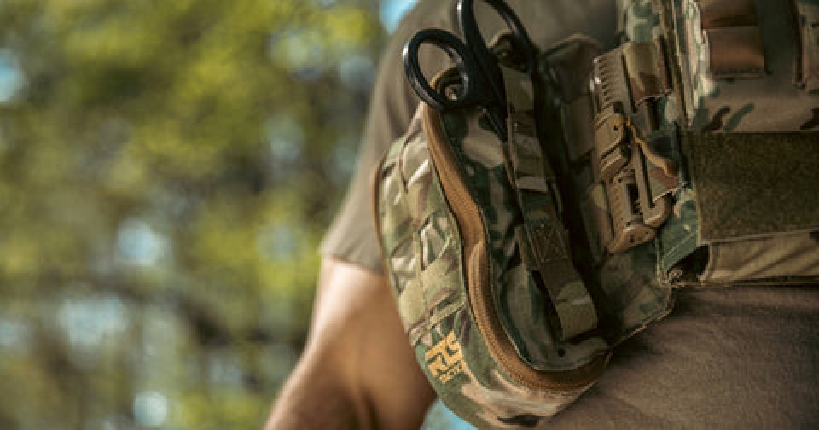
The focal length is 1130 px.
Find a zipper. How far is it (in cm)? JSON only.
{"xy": [483, 275], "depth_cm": 69.8}
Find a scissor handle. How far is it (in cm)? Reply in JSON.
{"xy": [453, 53], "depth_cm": 73.6}
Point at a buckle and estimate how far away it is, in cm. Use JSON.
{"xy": [628, 181], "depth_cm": 69.7}
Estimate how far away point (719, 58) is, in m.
0.634
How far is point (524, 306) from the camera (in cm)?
70.2
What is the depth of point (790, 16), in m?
0.637
